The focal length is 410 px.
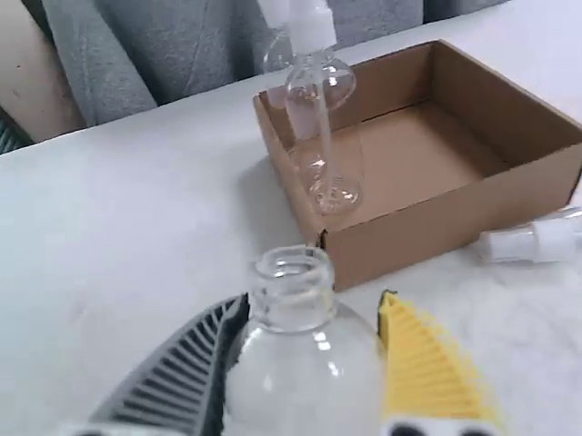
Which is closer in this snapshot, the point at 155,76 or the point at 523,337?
the point at 523,337

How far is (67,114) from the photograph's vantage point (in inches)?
53.26

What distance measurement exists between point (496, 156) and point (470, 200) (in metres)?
0.105

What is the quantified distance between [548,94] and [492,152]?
10.0 cm

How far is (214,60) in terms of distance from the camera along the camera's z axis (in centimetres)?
53.6

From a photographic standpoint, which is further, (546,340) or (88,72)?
(88,72)

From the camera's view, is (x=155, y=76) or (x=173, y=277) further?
(x=155, y=76)

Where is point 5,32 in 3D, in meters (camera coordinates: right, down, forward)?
(-0.813, -0.531, 1.154)

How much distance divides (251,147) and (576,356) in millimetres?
313

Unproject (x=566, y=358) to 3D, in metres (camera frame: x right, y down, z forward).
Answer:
(0.142, 0.072, 0.213)

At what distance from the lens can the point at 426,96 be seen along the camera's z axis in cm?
39.8

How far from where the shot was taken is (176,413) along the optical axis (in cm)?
8.0

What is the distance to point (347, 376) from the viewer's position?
4.02 inches

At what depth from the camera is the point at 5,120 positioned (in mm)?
1144

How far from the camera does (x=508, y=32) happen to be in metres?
0.465

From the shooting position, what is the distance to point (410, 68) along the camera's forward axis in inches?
14.89

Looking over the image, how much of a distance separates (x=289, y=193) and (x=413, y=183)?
0.334 feet

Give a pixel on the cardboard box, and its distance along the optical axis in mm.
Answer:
(427, 154), 349 mm

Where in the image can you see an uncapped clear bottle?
[305,364]
